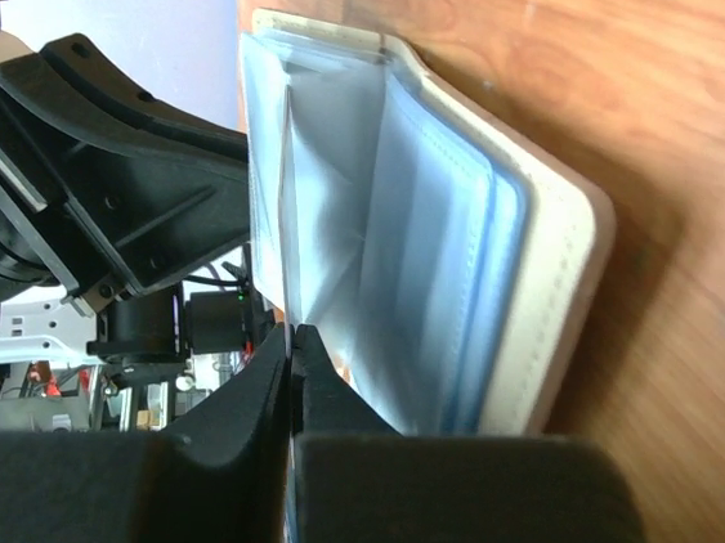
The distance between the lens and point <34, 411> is 945 millimeters.
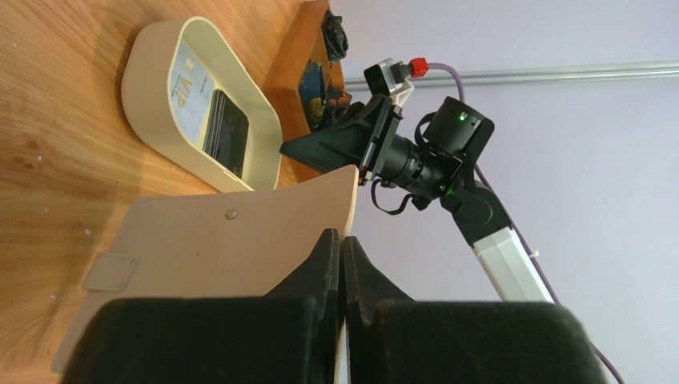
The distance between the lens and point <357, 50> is 835 millimeters.
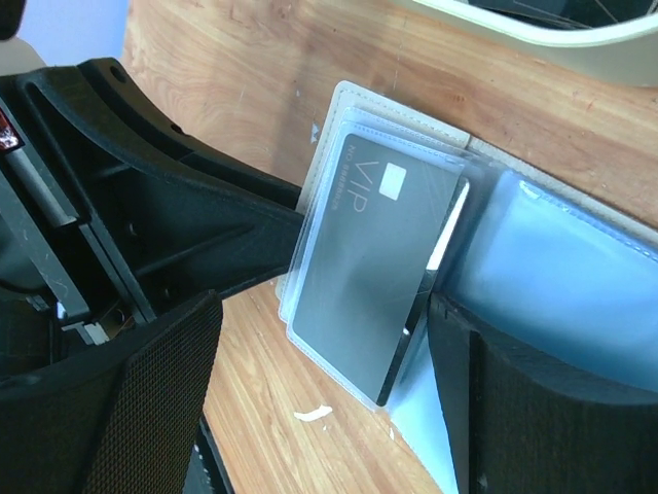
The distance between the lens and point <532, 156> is 127 millimeters.
